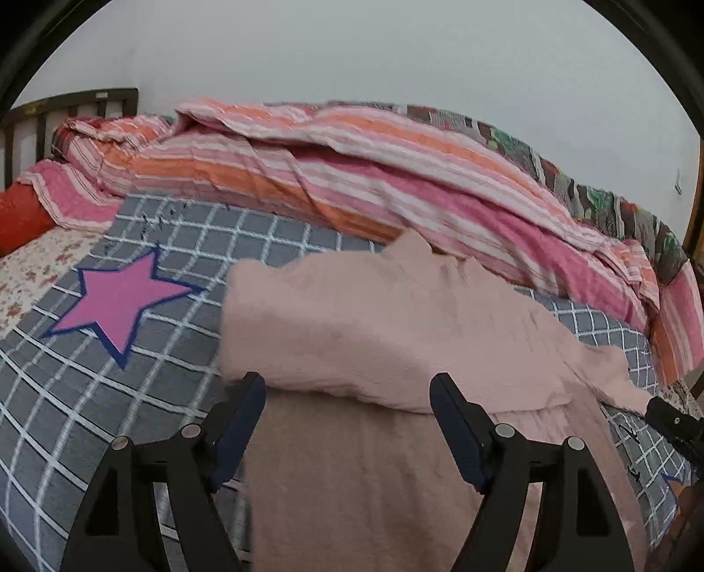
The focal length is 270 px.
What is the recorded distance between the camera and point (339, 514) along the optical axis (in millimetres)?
107

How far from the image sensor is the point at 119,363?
0.145m

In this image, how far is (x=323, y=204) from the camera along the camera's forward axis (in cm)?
33.8

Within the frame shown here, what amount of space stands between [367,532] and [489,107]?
68.9cm

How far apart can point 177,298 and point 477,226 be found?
1.225 feet

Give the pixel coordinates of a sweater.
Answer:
[374, 334]

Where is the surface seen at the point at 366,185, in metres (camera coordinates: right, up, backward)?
(0.024, 0.158, -0.329)

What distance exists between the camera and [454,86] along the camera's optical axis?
1.328 feet

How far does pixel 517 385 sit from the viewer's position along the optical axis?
0.689 feet

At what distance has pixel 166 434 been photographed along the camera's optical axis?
119 millimetres

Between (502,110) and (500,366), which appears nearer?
(500,366)

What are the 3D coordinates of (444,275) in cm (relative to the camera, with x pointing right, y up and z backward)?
(12.1, 3.9, -32.2)

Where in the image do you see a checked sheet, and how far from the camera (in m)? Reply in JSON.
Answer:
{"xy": [131, 396], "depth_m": 0.130}

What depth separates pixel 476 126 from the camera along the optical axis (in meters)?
0.404

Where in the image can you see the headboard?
(68, 105)

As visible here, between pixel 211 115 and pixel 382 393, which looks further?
pixel 211 115

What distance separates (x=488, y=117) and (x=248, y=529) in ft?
2.303

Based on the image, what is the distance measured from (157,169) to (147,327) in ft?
1.070

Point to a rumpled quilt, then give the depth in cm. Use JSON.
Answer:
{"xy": [352, 175], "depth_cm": 32.8}

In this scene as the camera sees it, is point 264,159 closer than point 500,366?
No

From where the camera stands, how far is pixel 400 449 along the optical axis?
0.148m
